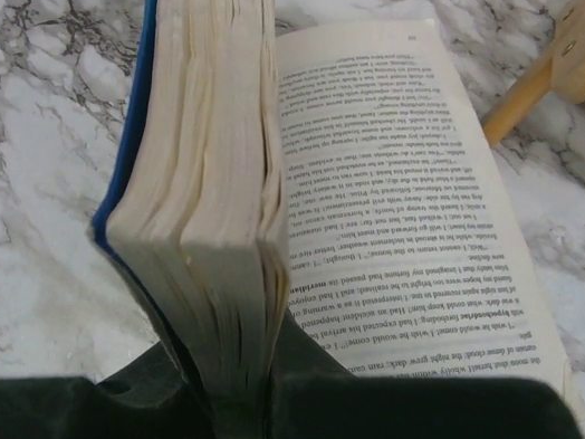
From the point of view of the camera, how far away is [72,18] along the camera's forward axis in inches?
11.78

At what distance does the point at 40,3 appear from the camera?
0.983 feet

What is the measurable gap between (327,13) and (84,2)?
15.3 cm

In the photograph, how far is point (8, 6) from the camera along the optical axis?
0.299 metres

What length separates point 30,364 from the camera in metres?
0.283

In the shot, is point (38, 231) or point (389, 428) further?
point (38, 231)

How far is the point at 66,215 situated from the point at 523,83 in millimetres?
266

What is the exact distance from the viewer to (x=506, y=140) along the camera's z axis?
29.6 centimetres

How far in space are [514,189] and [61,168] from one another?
274 millimetres

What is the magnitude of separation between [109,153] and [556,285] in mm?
279

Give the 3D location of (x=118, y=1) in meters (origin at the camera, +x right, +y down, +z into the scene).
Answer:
(-0.109, -0.137, 0.300)

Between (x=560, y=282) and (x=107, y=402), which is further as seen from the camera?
(x=560, y=282)

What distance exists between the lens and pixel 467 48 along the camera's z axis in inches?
11.82

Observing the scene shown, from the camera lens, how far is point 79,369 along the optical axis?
284 mm

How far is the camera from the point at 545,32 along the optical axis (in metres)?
0.302

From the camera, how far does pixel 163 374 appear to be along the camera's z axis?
0.254 feet

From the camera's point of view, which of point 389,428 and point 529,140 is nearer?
point 389,428

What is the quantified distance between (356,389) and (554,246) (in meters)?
0.298

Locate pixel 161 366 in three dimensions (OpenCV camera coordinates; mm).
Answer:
(-23, 25, 81)

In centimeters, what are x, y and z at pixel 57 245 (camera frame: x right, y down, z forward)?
(-14.5, 1.6, 28.9)

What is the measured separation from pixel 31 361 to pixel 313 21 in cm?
27.0

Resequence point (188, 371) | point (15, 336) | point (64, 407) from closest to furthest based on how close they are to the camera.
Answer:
point (64, 407), point (188, 371), point (15, 336)

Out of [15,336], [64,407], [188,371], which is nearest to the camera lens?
[64,407]
